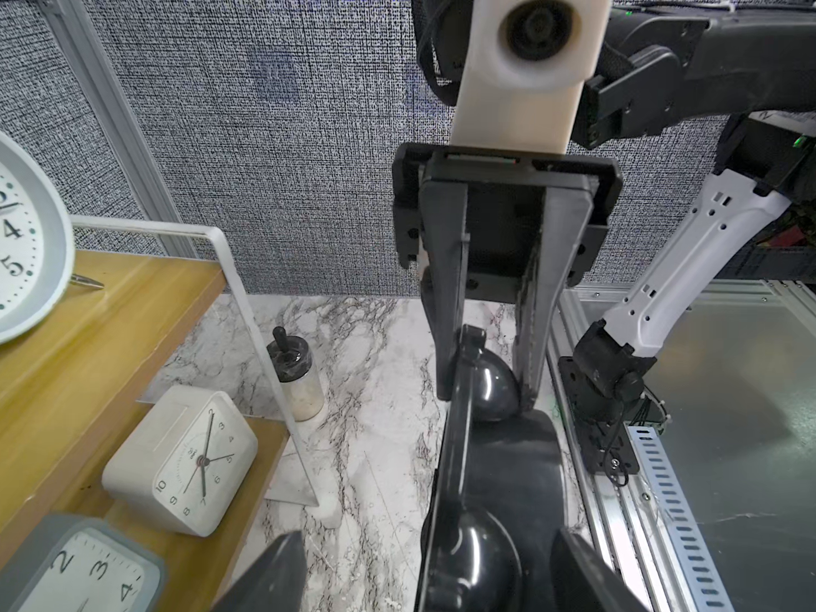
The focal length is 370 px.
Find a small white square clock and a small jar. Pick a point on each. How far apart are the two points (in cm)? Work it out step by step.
Small white square clock: at (178, 468), depth ≈ 25.3 cm
Small jar: at (289, 350), depth ≈ 49.1 cm
Offset across the image ≈ 6.8 cm
Depth offset = 49.1 - 25.3 = 23.8 cm
Straight-line distance = √(offset across the image² + depth offset²) = √(6.8² + 23.8²) = 24.8 cm
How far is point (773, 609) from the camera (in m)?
0.406
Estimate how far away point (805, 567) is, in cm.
43.5
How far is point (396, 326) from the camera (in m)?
0.697
